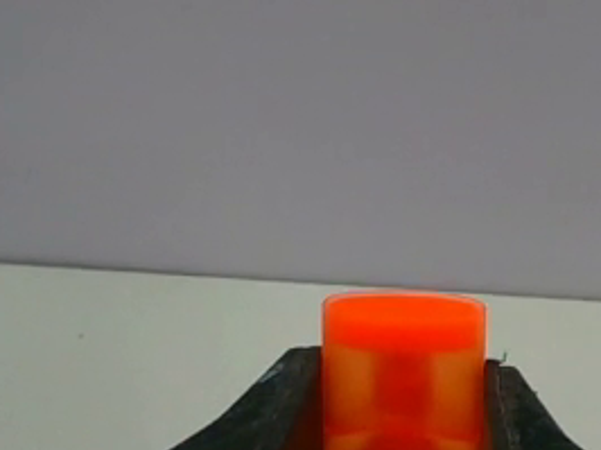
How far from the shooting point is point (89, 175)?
371 mm

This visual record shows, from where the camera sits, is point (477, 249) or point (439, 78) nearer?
point (439, 78)

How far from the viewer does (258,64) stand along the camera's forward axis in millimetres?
303

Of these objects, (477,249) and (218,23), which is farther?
(477,249)

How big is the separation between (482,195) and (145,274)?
0.551 ft

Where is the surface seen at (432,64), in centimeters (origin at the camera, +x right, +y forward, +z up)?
(4.3, 28.7, 5.2)

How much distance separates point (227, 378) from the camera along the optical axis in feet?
1.253

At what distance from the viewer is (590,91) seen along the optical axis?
0.282 metres

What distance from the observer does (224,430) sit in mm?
110

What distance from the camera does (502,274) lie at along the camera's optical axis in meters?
0.371

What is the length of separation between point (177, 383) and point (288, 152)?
0.116 meters

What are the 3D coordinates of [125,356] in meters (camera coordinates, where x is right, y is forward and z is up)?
(-0.075, 0.398, -0.057)

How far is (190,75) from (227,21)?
0.097ft

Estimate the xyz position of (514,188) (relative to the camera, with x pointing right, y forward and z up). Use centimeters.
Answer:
(8.0, 32.6, 1.4)

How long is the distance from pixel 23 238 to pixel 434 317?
0.317 meters

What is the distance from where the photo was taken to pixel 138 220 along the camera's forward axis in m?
0.389

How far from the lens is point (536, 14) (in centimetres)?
26.2

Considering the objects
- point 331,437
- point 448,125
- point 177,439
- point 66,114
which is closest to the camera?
point 331,437

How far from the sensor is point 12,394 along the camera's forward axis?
0.396 m

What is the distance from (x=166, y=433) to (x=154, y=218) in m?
0.089

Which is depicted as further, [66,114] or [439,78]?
[66,114]

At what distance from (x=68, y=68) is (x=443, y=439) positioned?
234 millimetres

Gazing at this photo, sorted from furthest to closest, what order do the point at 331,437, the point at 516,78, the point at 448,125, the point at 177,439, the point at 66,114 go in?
the point at 177,439 > the point at 66,114 > the point at 448,125 > the point at 516,78 > the point at 331,437
